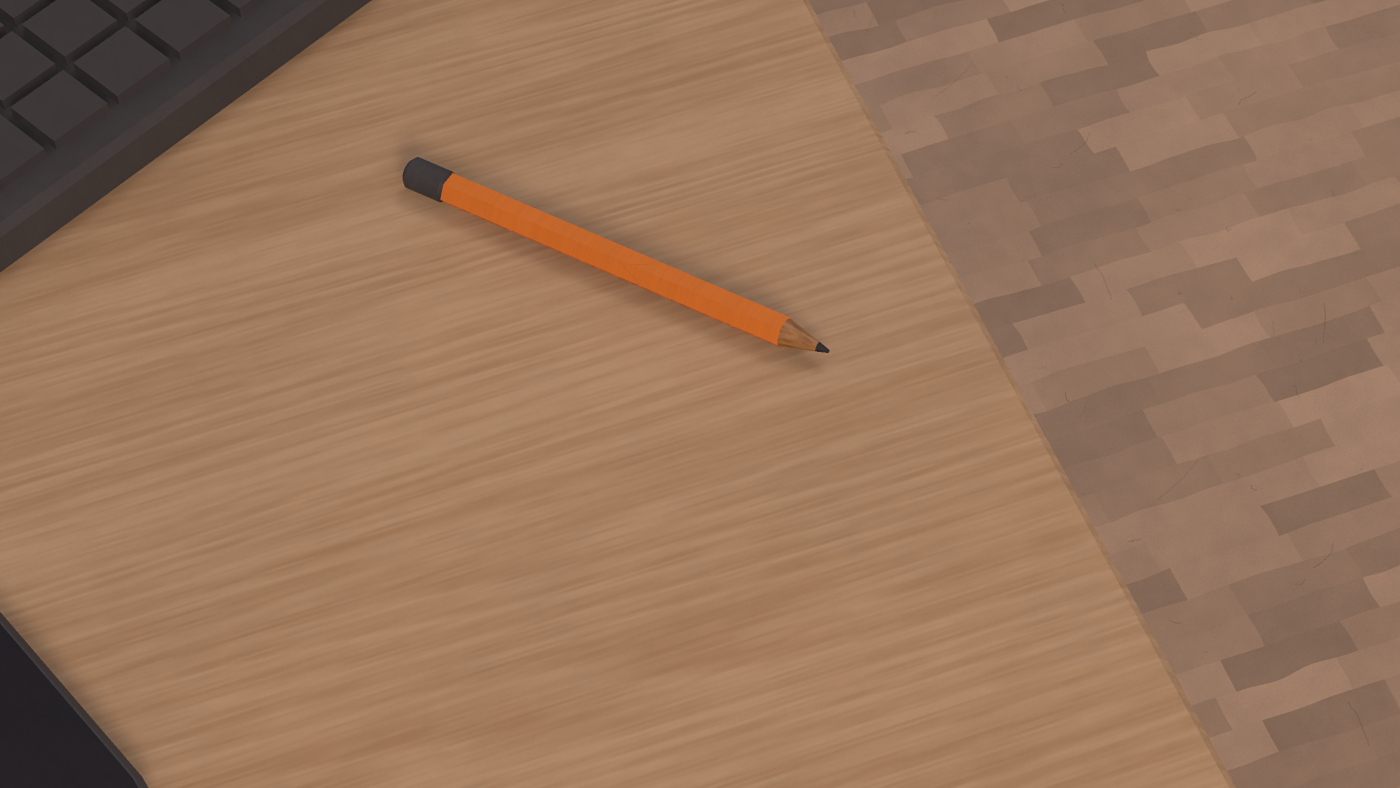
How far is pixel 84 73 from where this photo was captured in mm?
789

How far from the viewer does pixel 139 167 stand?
0.788 m

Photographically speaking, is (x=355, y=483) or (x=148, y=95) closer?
(x=355, y=483)

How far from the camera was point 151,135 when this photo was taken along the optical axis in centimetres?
78.5

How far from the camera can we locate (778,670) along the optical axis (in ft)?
2.292

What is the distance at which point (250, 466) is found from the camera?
0.736 meters

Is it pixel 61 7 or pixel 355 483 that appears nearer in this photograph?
pixel 355 483

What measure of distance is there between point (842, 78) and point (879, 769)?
192 mm

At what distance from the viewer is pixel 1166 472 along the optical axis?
58.06 inches

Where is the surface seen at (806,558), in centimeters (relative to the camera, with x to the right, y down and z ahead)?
(2.3, 3.5, 71.6)

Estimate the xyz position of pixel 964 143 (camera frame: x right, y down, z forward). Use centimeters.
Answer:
(12.6, -11.9, 159.8)

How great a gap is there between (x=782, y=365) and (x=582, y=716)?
0.101 m

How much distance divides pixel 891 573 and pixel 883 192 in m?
0.108

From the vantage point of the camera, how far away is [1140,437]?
1487mm

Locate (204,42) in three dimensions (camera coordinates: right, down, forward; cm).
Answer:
(-11.7, -8.3, 79.6)

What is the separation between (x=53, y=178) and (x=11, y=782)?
0.158 meters

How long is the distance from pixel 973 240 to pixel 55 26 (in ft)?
2.667

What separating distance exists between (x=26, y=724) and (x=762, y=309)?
185 millimetres

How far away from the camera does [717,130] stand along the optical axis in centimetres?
79.3

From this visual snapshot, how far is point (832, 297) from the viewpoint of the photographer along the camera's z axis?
76.0cm
